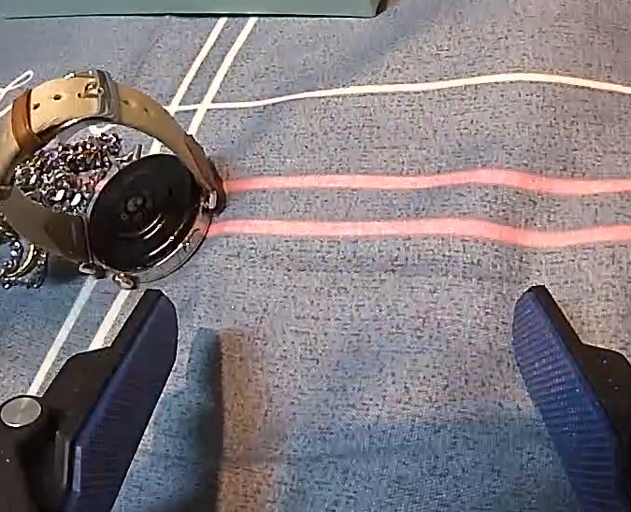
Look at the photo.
So how far away from us is the watch at (138, 214) in this picture (mm)? Tell me briefly.
Looks like 151 millimetres.
Camera distance of the spot at pixel (150, 367) (mm)? Tell me briefly.
About 104 millimetres from the camera.
How far is the spot at pixel (552, 304) to the watch at (138, 214) (mm)? Tell me briefly.
Close to 106 millimetres.
depth of the spot at pixel (552, 304)
Use mm. Tell me briefly.
Maybe 102 millimetres.
Need to know the nearer one: the spot at pixel (614, 500) or the spot at pixel (73, 323). Tell me briefly.
It's the spot at pixel (614, 500).
Which one is closer to the lens, the spot at pixel (97, 414) or the spot at pixel (150, 353), in this image? Tell me briefly.
The spot at pixel (97, 414) is nearer the lens.
